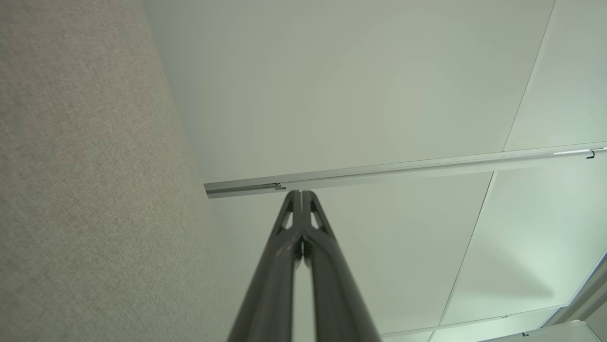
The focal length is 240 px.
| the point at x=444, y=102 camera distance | 0.558 m |
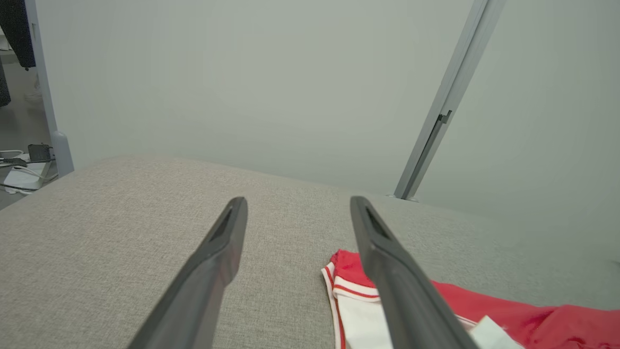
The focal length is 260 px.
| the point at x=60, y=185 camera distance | 0.320 m |
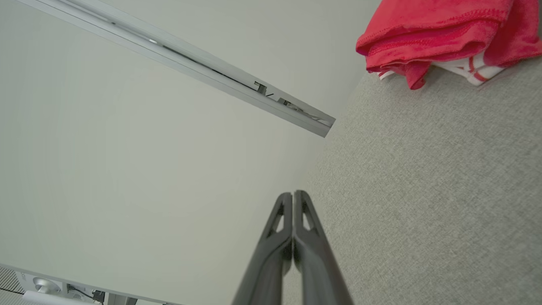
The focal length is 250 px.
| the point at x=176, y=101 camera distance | 0.609 m |
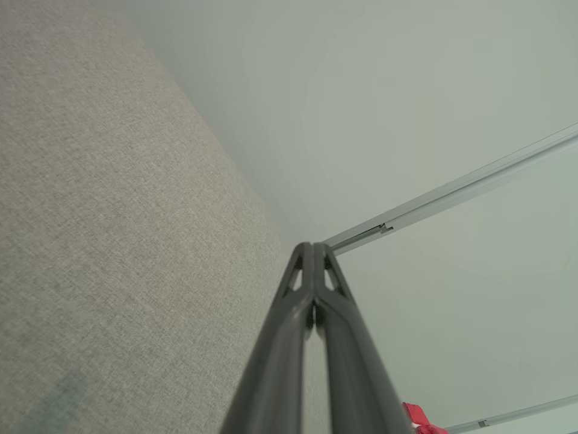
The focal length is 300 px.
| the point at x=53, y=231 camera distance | 0.173 m |
